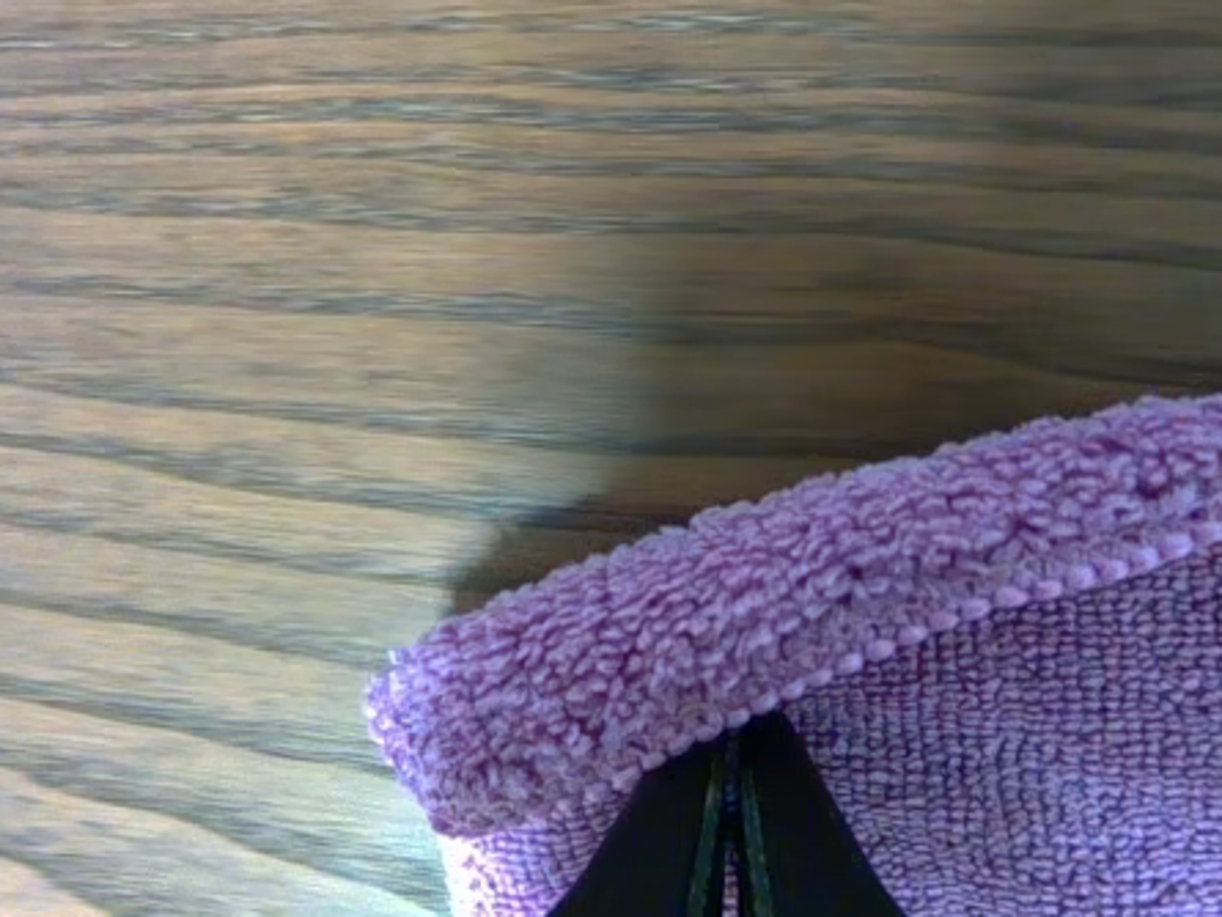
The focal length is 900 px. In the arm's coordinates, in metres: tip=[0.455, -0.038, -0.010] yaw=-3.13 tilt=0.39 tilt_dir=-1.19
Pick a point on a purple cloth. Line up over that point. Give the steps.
Purple cloth: pixel (1168, 643)
Going straight down, the gripper lands at: (722, 742)
Offset right in the picture: about 0.043 m
Offset up in the picture: about 0.016 m
Picture right, in the arm's axes = (cos(yaw), sin(yaw)) = (cos(-3.13), sin(-3.13)) = (-1.000, -0.012)
Picture up, in the arm's axes = (-sin(yaw), cos(yaw)) = (0.012, -1.000)
Move = offset right * picture right + offset up * picture up = 0.043 * (-1.000, -0.012) + 0.016 * (0.012, -1.000) = (-0.043, -0.017) m
Target = tip + move = (0.455, -0.038) + (-0.043, -0.017) = (0.412, -0.055) m
Distance to move = sqrt((-0.043)^2 + (-0.017)^2) = 0.046 m
Lined up to begin with (within 0.02 m)? 0.046 >= 0.02, so no
